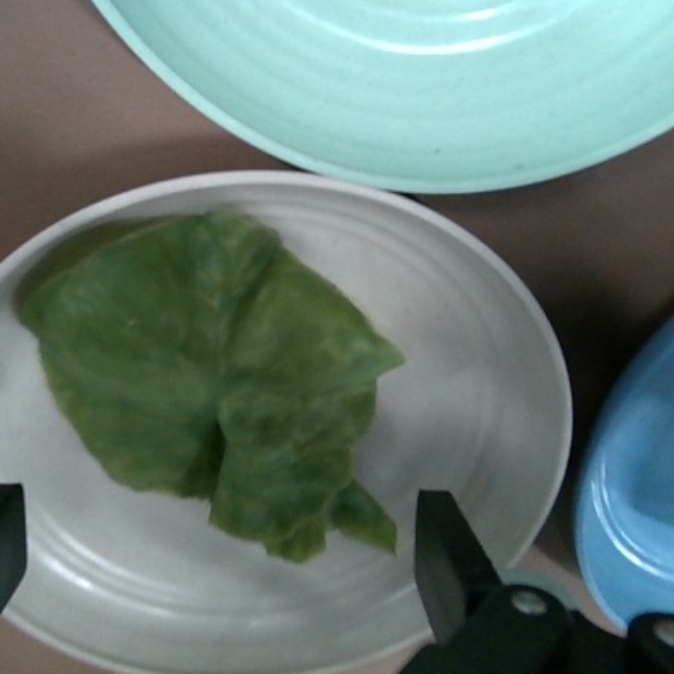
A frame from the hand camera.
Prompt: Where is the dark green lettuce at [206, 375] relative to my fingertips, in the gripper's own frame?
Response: Shift 0.006 meters left, 0.031 meters up and 0.025 meters forward.

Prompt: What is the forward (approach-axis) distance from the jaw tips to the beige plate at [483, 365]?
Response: 0.046 meters in the pointing direction.

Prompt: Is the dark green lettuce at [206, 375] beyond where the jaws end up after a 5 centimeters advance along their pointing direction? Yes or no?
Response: No.

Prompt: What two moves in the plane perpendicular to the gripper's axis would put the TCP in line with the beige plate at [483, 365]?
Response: The in-plane displacement from the gripper axis to the beige plate at [483, 365] amounts to 0.079 meters right and 0.029 meters up.

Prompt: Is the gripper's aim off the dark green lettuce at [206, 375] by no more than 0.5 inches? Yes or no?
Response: No.

